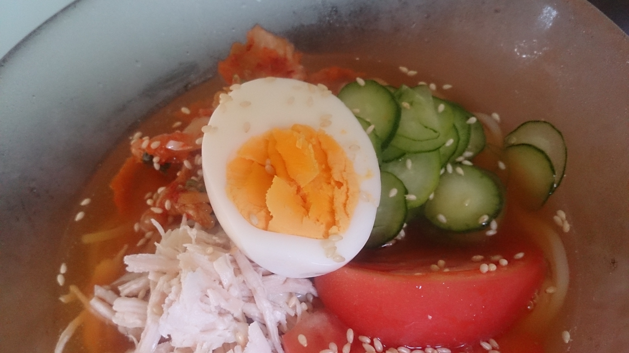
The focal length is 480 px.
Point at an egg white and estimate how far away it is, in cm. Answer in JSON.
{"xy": [283, 113], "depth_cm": 12.6}
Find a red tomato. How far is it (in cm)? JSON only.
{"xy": [431, 299], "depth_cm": 12.5}
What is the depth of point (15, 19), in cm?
14.7
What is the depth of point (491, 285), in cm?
12.7
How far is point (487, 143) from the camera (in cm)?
16.0
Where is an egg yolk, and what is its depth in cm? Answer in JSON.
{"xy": [294, 182], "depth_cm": 11.5}
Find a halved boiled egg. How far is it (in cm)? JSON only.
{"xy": [290, 175], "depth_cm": 11.4}
